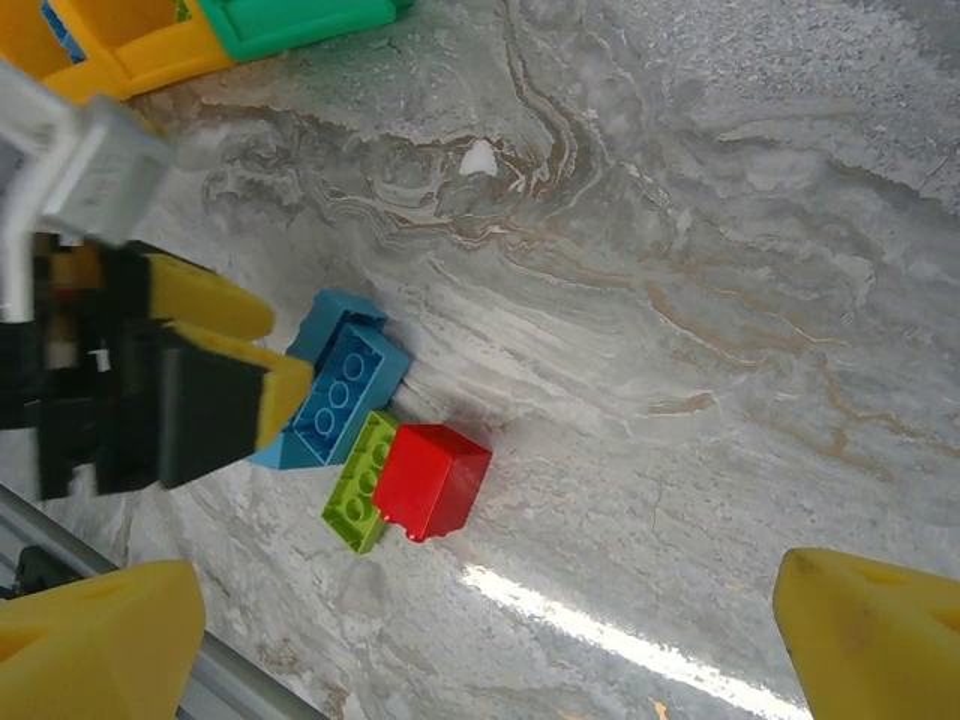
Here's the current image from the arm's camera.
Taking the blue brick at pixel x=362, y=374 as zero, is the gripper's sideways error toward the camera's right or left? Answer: Right.
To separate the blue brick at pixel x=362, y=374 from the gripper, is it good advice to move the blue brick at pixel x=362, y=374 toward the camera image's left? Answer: Yes.
